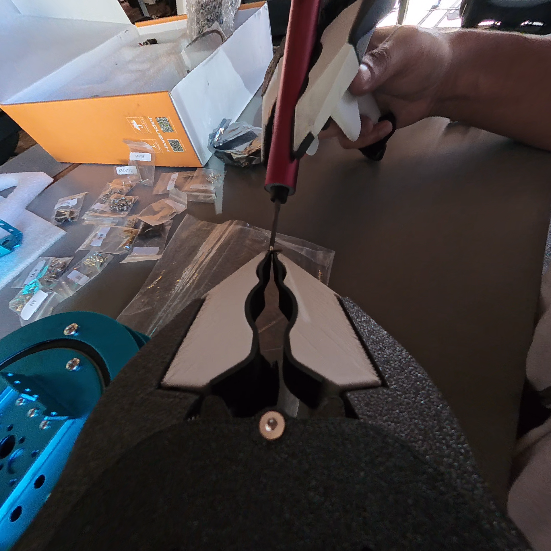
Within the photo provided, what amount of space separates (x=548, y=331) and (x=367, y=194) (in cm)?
17.1

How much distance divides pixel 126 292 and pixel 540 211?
1.256 feet

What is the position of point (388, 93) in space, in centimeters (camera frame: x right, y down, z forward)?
(10.2, -16.4, 20.9)

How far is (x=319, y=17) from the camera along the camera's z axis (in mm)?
158

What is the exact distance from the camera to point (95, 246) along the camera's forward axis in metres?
0.25

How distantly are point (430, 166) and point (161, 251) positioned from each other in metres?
0.30

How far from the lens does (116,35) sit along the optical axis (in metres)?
0.44

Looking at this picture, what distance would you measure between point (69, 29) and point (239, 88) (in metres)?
0.41

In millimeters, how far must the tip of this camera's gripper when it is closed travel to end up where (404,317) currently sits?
108

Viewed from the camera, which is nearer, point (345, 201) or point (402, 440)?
point (402, 440)

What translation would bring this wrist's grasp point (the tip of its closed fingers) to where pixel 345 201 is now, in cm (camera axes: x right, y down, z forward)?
(7.3, -6.3, 8.9)

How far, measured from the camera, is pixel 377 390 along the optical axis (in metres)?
0.06

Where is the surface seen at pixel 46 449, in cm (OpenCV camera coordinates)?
(-9.0, 6.8, 9.1)

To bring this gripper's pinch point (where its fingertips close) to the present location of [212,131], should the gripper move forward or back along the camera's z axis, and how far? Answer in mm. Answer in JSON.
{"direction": "forward", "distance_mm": 153}

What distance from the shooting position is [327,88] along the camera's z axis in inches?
5.21

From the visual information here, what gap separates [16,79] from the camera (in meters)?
0.35

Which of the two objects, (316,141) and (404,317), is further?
(316,141)

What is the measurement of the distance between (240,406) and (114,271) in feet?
0.62

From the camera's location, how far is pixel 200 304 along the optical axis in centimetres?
9.2

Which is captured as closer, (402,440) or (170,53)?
(402,440)

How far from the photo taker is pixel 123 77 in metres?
0.35

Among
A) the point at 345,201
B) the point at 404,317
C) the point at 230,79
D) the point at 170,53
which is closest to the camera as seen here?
the point at 404,317

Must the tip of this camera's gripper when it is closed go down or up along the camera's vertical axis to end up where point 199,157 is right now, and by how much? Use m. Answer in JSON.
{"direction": "up", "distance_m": 0.138}

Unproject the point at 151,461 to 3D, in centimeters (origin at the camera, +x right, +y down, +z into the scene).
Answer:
(-2.5, 3.7, 4.6)

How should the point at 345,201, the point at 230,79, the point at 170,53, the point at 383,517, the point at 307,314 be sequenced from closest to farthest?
the point at 383,517 < the point at 307,314 < the point at 345,201 < the point at 230,79 < the point at 170,53

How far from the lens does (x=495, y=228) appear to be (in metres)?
0.20
